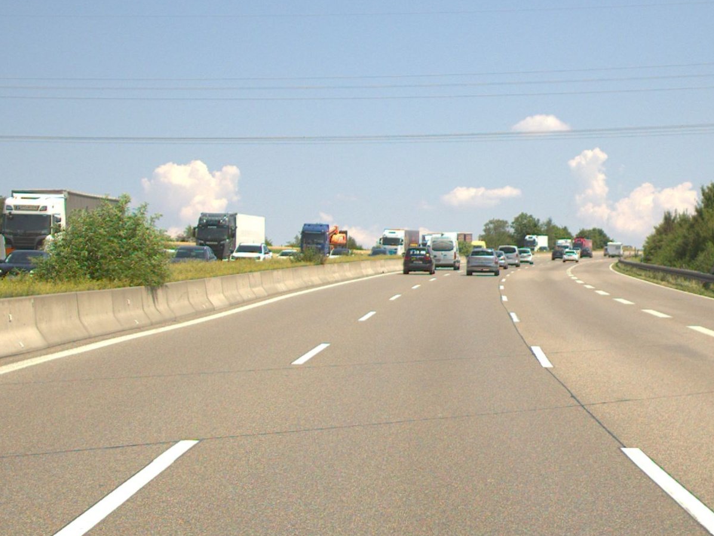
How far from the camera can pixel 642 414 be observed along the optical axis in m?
20.2

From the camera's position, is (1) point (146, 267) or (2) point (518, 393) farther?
(1) point (146, 267)

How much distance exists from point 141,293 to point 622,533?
1160 inches

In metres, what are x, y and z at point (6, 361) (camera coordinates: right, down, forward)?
(-4.69, 1.23, 27.60)

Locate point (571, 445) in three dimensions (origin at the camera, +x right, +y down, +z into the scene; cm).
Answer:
(175, 144, 1666)

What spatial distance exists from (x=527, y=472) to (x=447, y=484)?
1021 mm

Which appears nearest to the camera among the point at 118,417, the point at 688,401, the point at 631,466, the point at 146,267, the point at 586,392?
the point at 631,466

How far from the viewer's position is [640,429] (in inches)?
715

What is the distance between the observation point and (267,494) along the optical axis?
42.7ft

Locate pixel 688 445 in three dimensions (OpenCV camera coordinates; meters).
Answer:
(2.71, 1.44, 16.64)

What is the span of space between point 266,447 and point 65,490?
3.29 meters

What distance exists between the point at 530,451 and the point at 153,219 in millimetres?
28727

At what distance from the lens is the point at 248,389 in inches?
906

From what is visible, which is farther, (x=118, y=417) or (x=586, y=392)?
(x=586, y=392)

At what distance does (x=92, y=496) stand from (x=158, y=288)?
2952 cm

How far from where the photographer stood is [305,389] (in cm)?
2318

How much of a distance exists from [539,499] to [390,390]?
10.5m

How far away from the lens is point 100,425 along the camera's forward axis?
18.1 m

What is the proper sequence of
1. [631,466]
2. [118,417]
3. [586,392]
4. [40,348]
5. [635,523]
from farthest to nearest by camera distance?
[40,348], [586,392], [118,417], [631,466], [635,523]

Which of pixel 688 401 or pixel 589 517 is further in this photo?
pixel 688 401

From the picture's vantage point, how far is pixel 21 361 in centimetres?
2768

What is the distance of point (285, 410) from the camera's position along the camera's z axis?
65.9 feet

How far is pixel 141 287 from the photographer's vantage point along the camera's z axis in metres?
40.2
